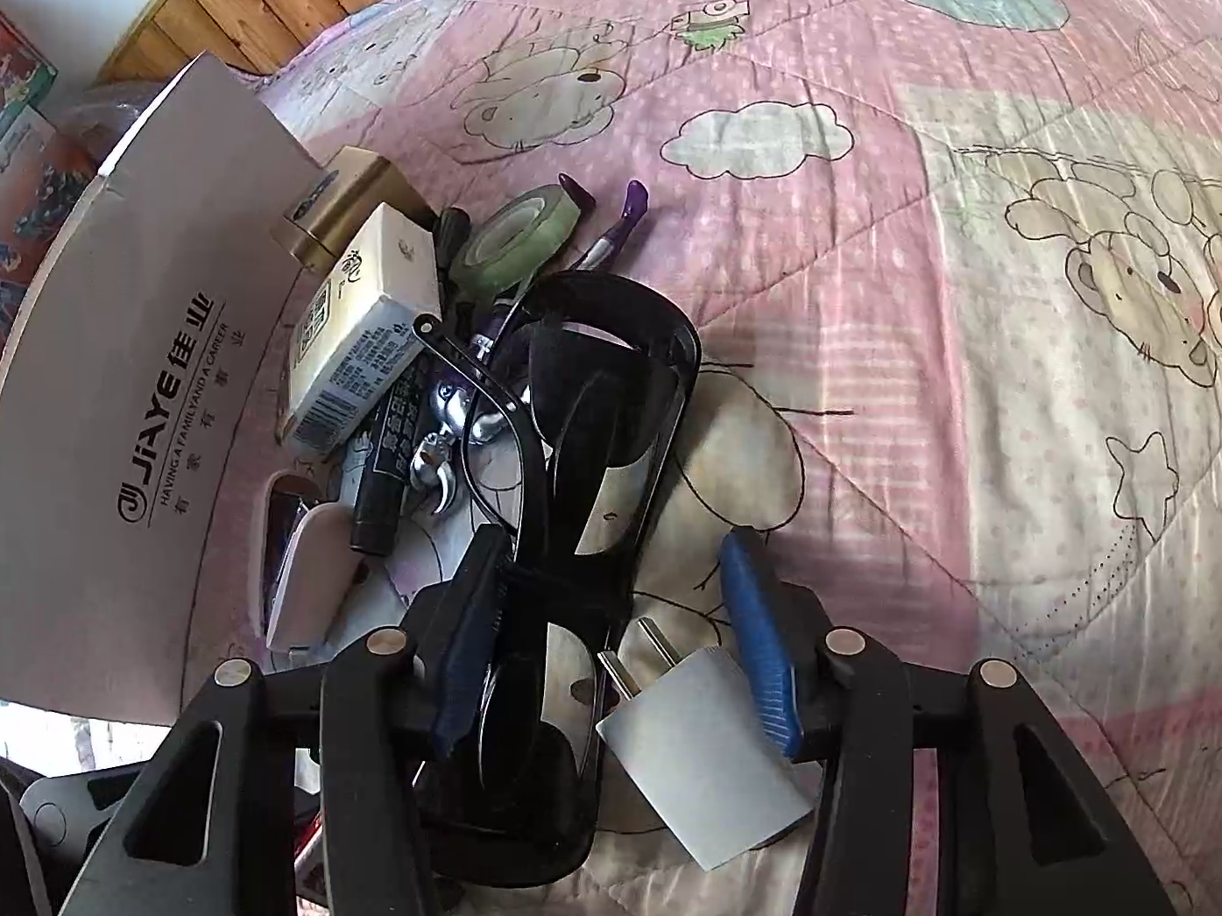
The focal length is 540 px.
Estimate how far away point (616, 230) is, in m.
0.165
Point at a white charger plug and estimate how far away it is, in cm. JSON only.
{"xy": [706, 752], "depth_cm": 8.8}
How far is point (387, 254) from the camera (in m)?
0.147
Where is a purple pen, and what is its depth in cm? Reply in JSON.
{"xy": [618, 227], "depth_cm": 16.6}
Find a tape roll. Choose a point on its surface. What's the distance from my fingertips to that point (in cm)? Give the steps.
Where the fingertips would meet: pixel (622, 547), depth ≈ 12.9 cm
Tape roll: pixel (522, 236), depth ≈ 16.0 cm
Ahead = object depth − fingertip depth = 16.0 − 12.9 = 3.1 cm
Right of the fingertips ≈ -3.1 cm
Down from the fingertips ≈ -8.7 cm
Distance = √(ahead² + right² + down²) = √(3.1² + (-3.1)² + (-8.7)²) = 9.7 cm
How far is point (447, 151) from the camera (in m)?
0.236
